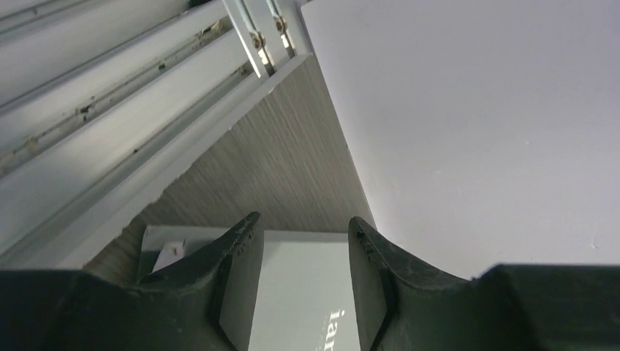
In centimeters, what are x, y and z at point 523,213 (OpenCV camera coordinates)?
(19.1, 3.2, 28.0)

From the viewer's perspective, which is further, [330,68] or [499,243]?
[499,243]

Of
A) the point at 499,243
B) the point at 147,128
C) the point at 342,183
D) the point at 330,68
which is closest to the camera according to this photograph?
the point at 147,128

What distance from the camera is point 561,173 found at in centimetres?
23.9

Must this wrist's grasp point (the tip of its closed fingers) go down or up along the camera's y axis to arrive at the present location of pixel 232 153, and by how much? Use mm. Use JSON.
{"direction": "up", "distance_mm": 32}

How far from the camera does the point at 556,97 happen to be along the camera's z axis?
0.206 m

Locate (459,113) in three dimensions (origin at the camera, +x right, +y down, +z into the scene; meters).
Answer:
(0.117, -0.050, 0.245)

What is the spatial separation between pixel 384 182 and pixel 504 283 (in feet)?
0.995

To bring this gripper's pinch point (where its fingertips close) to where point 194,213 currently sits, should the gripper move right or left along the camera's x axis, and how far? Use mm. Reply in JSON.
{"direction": "left", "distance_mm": 57}

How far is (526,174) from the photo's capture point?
254 mm

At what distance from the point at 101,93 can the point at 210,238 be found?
86 millimetres

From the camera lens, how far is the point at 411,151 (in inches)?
11.47

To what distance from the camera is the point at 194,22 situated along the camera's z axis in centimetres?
17.3

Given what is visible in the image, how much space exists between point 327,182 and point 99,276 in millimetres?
173

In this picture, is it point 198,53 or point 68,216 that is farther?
point 198,53

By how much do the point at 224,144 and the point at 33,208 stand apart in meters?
0.086

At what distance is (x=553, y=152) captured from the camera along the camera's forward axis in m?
0.231

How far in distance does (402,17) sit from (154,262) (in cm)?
21.5

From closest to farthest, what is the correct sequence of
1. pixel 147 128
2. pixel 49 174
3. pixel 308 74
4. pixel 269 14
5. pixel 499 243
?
pixel 49 174 → pixel 147 128 → pixel 269 14 → pixel 308 74 → pixel 499 243

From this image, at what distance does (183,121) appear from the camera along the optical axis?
168 millimetres

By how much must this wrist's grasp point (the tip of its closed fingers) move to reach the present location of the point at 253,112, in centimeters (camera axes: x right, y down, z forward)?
(-3.2, -5.7, 4.2)

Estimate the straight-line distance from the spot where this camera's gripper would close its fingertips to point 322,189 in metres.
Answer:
0.109

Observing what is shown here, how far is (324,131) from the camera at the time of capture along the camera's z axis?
25.4 centimetres

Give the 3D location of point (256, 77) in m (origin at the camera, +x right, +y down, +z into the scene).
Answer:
(-0.034, -0.064, 0.201)

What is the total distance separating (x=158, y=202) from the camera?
0.147 m

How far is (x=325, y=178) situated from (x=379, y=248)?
0.551 ft

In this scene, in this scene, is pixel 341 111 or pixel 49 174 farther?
pixel 341 111
